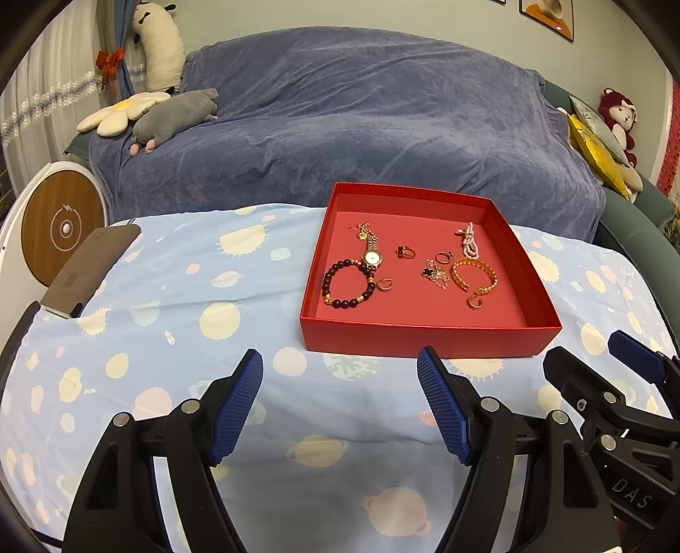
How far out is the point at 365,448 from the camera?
168 mm

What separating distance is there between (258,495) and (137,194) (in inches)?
42.51

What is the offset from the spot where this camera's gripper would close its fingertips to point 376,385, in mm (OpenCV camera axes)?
(29, 47, 75)

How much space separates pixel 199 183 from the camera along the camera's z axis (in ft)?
2.465

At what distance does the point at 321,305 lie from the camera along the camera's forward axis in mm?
262

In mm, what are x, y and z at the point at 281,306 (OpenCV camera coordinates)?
(-60, 20, 260)

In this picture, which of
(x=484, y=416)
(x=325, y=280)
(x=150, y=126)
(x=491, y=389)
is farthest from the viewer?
(x=150, y=126)

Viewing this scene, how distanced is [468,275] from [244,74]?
4.598 feet

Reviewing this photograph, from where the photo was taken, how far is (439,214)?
36.8cm

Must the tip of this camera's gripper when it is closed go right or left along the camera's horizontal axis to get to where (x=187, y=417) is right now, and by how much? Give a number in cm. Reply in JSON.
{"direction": "left", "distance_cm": 4.5}

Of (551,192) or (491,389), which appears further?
(551,192)

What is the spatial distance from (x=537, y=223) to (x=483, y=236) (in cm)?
66.3

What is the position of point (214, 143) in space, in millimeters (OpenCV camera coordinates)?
(-422, -473, 712)

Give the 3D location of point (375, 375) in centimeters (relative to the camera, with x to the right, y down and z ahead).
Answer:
(2.8, 7.5, 21.2)

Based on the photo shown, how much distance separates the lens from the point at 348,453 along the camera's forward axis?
166 millimetres

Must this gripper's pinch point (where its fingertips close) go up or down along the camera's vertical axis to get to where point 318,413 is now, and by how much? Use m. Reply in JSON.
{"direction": "down", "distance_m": 0.064}

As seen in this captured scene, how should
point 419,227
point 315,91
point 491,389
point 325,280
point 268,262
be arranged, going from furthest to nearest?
1. point 315,91
2. point 419,227
3. point 268,262
4. point 325,280
5. point 491,389

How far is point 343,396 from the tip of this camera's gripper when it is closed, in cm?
8.7

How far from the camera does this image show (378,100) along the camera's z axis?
0.891m

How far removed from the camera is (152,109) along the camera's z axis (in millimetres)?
682

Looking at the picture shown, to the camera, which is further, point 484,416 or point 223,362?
point 223,362

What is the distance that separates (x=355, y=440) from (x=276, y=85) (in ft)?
4.243

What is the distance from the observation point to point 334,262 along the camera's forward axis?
1.004ft

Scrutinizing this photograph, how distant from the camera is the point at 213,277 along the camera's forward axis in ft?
0.935

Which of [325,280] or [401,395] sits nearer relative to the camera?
[401,395]

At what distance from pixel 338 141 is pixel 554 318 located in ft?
2.381

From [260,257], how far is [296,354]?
14.0cm
